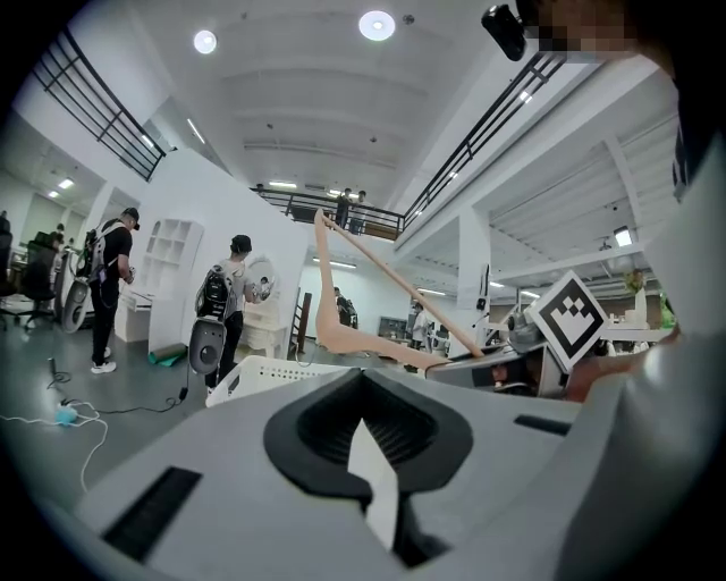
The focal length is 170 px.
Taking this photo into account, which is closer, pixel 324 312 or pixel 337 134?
pixel 324 312

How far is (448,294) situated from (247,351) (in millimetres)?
5638

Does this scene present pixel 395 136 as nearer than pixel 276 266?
No

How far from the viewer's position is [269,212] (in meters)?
2.17

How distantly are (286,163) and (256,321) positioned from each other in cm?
621.5

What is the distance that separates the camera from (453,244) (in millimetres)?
3095

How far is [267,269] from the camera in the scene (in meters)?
2.09

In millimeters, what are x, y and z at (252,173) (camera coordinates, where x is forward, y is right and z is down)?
(5386, -4354, -4578)

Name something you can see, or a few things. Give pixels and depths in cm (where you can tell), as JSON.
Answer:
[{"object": "hanger", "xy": [339, 337]}, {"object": "basket", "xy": [272, 371], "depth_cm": 41.8}]

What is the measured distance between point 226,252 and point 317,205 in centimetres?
301.1

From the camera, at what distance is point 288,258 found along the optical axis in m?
2.19

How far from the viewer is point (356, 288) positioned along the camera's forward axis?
4969 mm

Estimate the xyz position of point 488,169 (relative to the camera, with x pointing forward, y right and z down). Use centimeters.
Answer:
(127.4, 126.5, -118.1)

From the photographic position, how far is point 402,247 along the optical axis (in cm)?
362.1

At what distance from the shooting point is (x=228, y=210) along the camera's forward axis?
2.03 metres

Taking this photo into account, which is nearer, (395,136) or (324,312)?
(324,312)

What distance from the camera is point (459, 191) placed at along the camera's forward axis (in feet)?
5.73

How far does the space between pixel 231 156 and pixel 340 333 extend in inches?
281.16
